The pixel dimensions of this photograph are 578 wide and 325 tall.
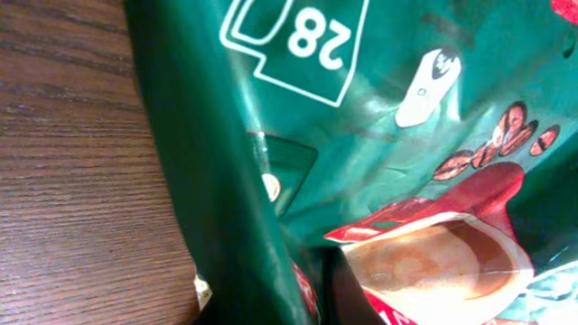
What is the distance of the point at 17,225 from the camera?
0.085 m

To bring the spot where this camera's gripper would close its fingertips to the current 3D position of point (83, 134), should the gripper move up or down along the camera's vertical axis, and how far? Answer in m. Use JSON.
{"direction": "up", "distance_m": 0.042}

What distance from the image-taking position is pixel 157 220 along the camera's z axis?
0.333 feet

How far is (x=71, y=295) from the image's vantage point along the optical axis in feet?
0.312

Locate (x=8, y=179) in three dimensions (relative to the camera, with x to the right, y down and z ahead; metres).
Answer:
(-0.079, 0.004, 0.081)

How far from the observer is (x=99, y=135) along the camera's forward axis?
0.088 m

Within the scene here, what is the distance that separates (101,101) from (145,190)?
31mm

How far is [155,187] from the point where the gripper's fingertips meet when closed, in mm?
51

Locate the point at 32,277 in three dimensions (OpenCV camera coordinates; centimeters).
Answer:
(-7.9, 3.5, 8.9)

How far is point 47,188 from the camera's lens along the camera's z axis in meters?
0.086

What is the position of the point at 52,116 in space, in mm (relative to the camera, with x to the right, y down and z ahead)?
(-67, -13, 82)

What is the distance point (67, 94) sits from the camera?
0.270ft

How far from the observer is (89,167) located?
89 mm

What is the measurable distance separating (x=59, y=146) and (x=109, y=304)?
0.186ft

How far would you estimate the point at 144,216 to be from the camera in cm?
9.9

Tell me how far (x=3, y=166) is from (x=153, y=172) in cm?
3.8

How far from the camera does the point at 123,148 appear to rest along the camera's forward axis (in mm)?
92

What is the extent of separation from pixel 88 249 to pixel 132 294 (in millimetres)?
23

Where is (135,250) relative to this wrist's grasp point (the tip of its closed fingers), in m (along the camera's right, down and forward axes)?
(-0.052, -0.004, 0.006)

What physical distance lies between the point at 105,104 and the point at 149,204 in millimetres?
35
